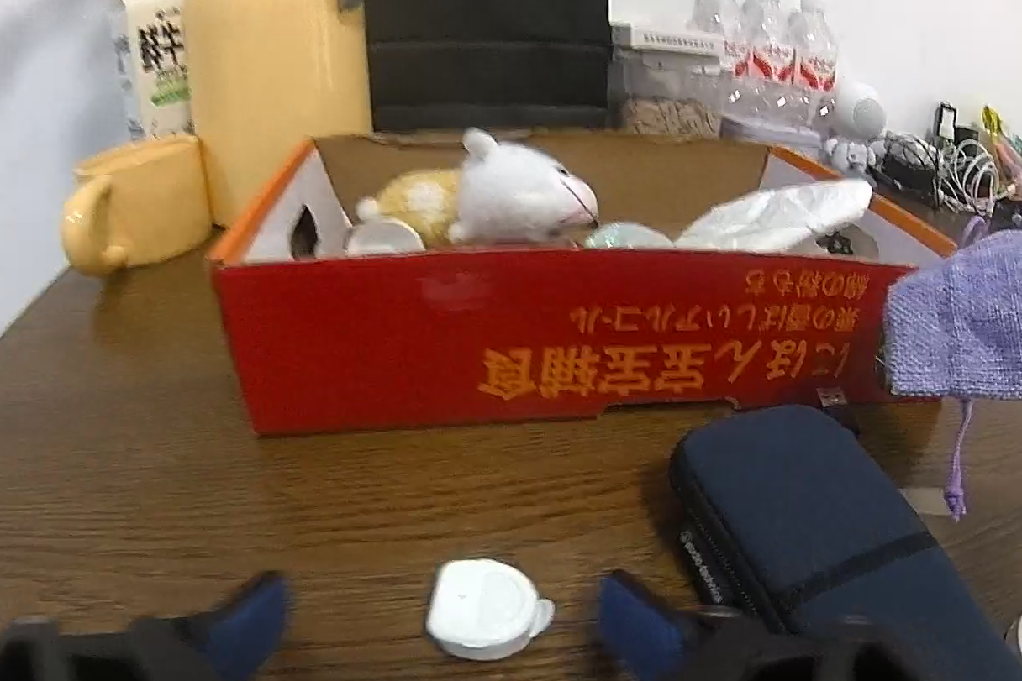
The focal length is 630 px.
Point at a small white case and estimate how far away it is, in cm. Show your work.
Location: (485, 609)
Edge pixels: (430, 598), (549, 626)
Size in the image = √((549 - 430)² + (626 - 598)²) = 122 px
Actual size ≈ 3.1 cm
Distance from the camera = focal length · actual size / size in the image = 630 · 3.1 / 122 = 16.0 cm
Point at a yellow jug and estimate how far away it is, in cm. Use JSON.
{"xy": [273, 42], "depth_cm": 35.5}
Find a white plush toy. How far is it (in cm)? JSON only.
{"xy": [517, 189], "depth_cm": 25.0}
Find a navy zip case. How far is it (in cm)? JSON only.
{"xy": [828, 546], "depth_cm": 13.2}
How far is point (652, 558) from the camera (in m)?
0.178
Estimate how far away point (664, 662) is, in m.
0.105
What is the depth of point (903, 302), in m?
0.159
